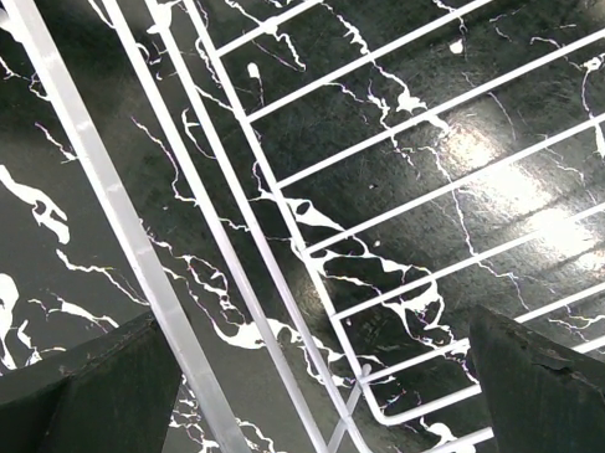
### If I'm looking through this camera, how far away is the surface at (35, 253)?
approximately 0.248 meters

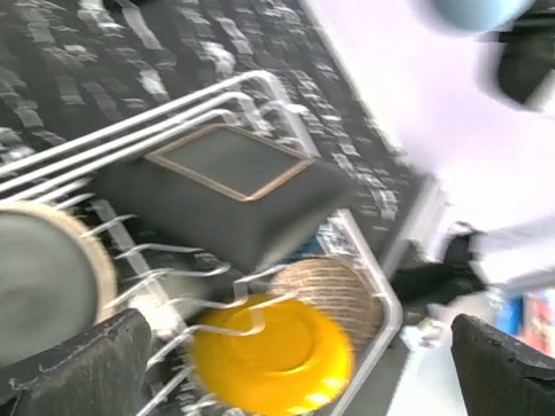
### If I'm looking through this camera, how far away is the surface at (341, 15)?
approximately 0.950 meters

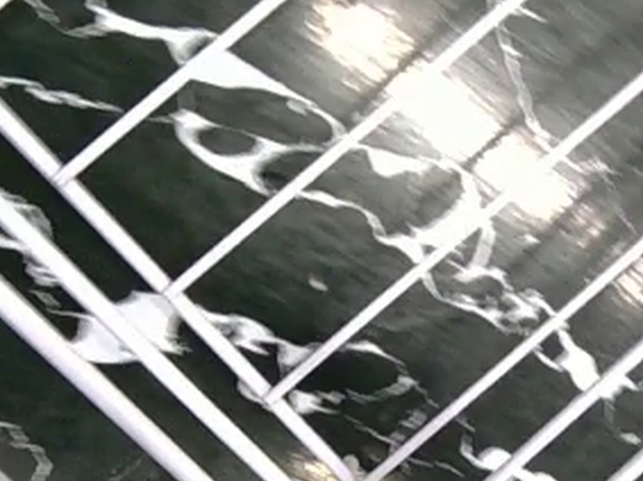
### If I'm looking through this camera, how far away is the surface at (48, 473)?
approximately 0.210 meters

